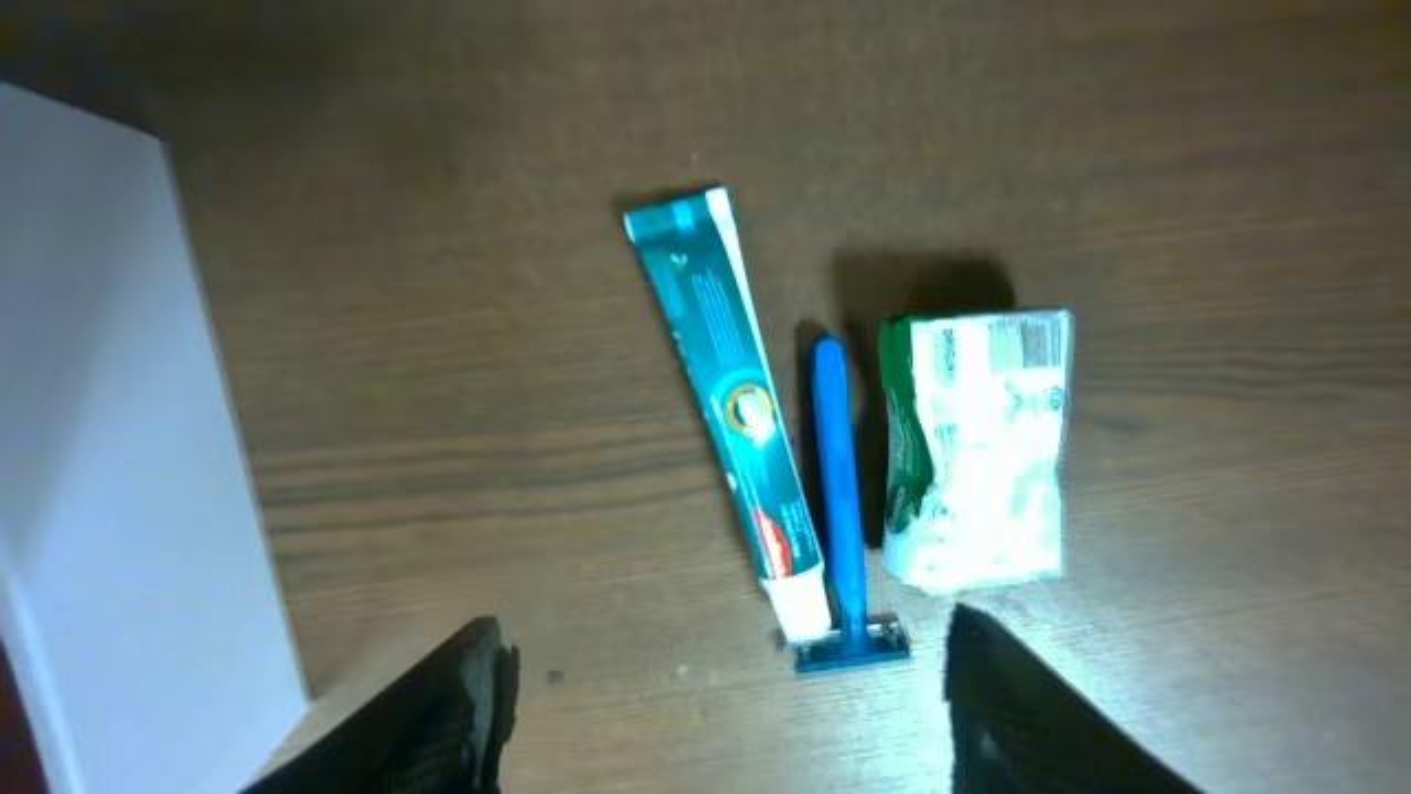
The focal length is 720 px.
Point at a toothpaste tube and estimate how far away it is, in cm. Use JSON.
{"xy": [684, 234], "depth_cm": 22.4}
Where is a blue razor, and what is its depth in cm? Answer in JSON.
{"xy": [860, 642], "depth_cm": 23.8}
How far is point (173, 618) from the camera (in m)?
0.190
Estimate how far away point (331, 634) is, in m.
0.240
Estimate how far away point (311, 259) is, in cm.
22.7
